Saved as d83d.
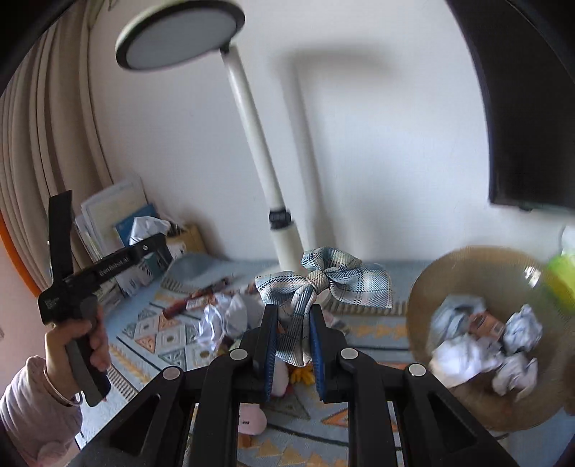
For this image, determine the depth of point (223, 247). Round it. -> about 54 cm
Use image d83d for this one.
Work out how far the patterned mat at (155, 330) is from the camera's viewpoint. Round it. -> about 37 cm
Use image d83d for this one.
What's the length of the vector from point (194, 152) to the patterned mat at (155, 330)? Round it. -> about 39 cm
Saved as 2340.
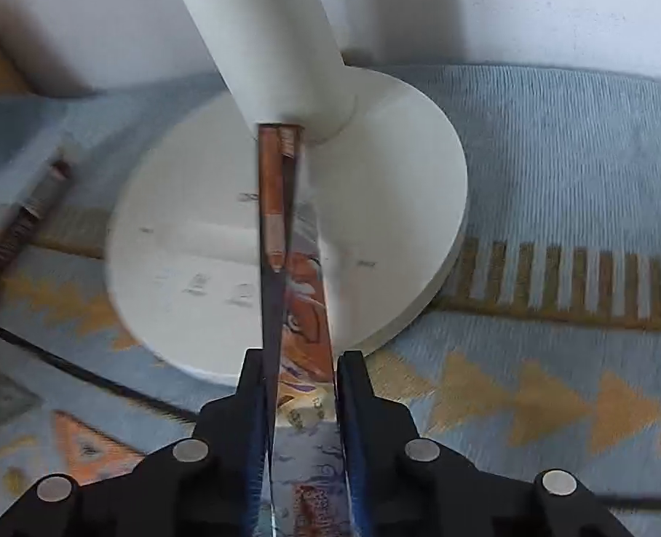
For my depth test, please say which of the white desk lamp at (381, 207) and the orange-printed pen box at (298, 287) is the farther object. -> the white desk lamp
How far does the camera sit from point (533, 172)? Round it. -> about 17 cm
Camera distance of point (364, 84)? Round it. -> about 20 cm
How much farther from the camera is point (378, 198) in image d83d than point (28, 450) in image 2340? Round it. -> 16 cm
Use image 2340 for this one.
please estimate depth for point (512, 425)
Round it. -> about 13 cm
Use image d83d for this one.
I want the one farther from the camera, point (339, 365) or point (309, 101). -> point (309, 101)
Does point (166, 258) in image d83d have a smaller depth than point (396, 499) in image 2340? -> no
